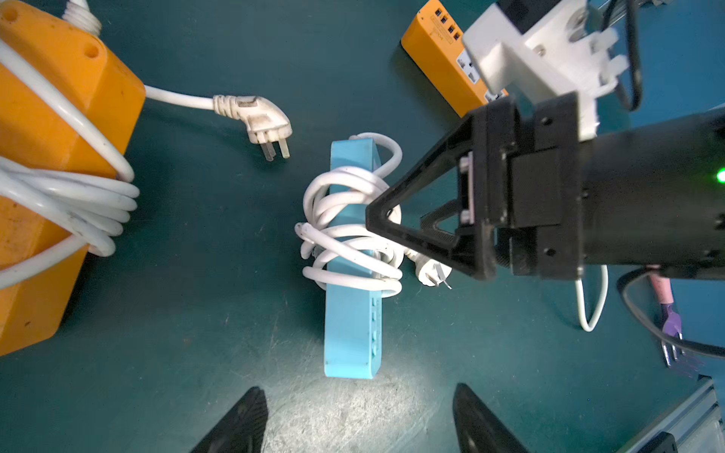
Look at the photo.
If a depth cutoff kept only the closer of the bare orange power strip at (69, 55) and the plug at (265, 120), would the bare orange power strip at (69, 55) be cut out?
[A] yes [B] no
B
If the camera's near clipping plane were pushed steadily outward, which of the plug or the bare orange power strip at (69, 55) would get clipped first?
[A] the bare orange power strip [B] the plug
A
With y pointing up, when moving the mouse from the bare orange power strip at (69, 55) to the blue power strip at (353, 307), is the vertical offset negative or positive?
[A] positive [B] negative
B
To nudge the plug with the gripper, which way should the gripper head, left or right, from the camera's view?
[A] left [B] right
A
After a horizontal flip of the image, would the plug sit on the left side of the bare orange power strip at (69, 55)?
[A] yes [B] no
A
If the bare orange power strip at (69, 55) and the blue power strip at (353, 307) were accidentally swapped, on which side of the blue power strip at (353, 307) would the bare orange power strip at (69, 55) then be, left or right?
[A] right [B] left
A
